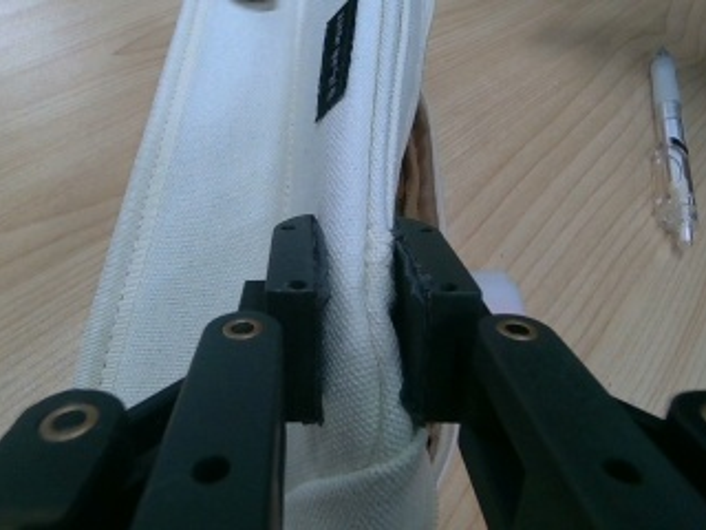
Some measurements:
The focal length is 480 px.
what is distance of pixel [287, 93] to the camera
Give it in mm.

Around 192 mm.

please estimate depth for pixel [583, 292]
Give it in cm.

I'd estimate 20 cm.

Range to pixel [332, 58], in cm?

13 cm, roughly.

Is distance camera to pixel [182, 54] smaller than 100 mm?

nope

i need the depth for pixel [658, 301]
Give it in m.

Approximately 0.21 m.

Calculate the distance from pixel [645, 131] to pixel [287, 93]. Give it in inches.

I'd say 8 in.

